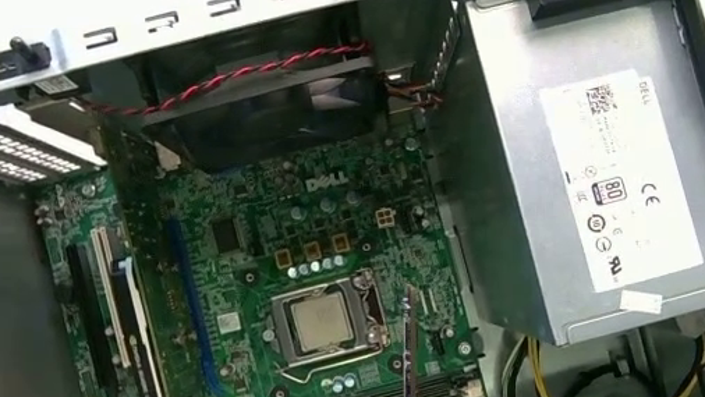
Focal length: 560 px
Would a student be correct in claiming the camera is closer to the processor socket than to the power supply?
no
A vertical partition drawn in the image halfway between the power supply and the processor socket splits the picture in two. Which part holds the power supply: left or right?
right
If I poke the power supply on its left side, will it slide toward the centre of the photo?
no
